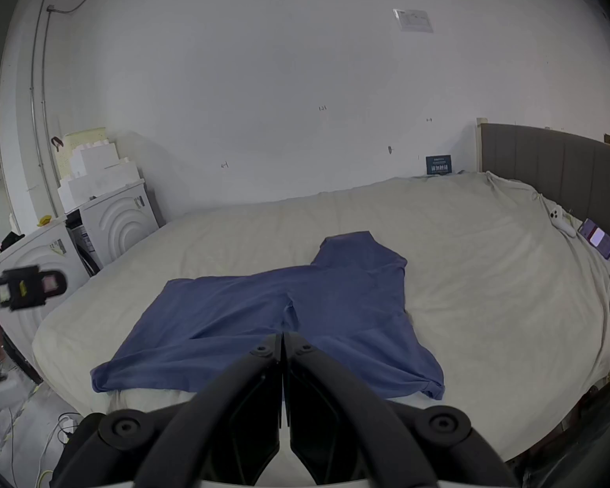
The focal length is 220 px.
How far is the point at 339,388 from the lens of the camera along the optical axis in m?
0.063

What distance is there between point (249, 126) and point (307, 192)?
0.519 meters

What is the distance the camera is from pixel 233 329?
39.7 cm

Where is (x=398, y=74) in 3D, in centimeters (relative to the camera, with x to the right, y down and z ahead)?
(54.4, -93.1, 94.0)

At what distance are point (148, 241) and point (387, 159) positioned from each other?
1.398 m

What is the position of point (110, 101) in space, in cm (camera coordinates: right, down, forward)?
(-147.8, -111.0, 103.1)

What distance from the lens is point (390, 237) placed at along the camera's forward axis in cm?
61.1

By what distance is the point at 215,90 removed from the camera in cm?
104.5

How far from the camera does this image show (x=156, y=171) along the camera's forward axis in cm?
129.7

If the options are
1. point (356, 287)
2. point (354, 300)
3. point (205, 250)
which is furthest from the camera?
point (205, 250)

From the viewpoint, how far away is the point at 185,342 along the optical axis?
1.207 feet

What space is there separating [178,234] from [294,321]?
852 mm

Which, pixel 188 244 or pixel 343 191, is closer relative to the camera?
pixel 188 244

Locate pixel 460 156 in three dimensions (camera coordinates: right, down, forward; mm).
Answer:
(968, -520, 1103)

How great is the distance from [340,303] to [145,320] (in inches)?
18.48

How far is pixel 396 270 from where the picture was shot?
46.4 cm

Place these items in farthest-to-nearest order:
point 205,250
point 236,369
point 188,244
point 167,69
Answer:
point 167,69 → point 188,244 → point 205,250 → point 236,369

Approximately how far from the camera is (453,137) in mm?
1059

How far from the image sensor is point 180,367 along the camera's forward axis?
317mm

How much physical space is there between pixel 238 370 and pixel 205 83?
4.906 feet

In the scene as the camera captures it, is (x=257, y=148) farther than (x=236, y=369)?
Yes

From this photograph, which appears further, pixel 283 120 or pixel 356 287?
pixel 283 120

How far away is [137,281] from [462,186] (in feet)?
4.569
